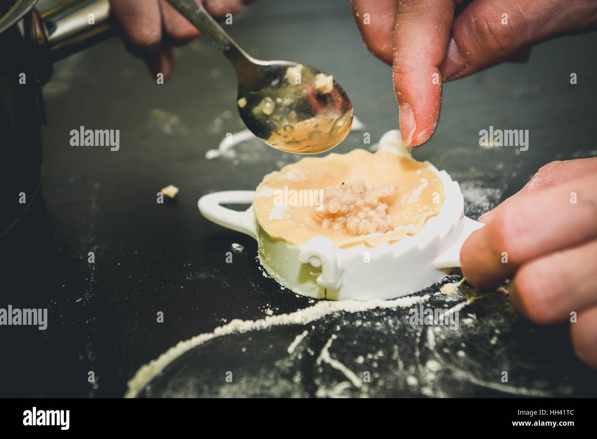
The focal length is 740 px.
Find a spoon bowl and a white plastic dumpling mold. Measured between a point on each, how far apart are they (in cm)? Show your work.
Spoon bowl: at (294, 106), depth: about 31.1 cm
White plastic dumpling mold: at (363, 258), depth: about 29.5 cm
Offset in the image plane: about 6.9 cm
Depth offset = 31.1 - 29.5 = 1.6 cm
Total distance = sqrt(offset in the image plane^2 + depth offset^2) = sqrt(6.9^2 + 1.6^2) = 7.1 cm
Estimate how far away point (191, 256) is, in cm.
34.3
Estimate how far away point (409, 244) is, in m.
0.298
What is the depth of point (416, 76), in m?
0.321
